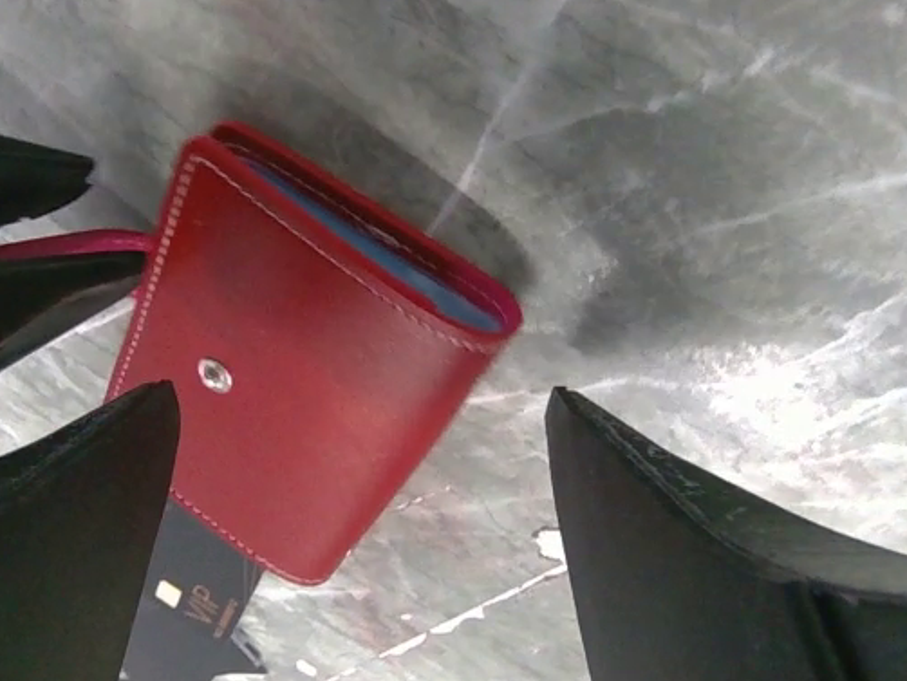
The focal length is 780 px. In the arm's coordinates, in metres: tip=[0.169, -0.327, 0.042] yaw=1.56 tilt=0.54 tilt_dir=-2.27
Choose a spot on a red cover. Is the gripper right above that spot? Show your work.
Red cover: at (317, 362)
Where the gripper would land: (382, 378)
Offset right in the image ≈ -0.015 m
Offset up in the image ≈ 0.000 m
Image right, in the arm's axes = (cos(yaw), sin(yaw)) = (cos(1.56), sin(1.56)) = (0.011, 1.000)
Image up, in the arm's axes = (-sin(yaw), cos(yaw)) = (-1.000, 0.011)
Move = offset right · image right + offset up · image up = -0.015 · (0.011, 1.000) + 0.000 · (-1.000, 0.011) = (0.000, -0.015) m
Target = tip + move = (0.169, -0.327) + (0.000, -0.015) = (0.169, -0.342) m
Length of the move = √(0.000² + (-0.015)²) = 0.015 m
Lined up (within 0.02 m)? 0.015 < 0.02, so yes
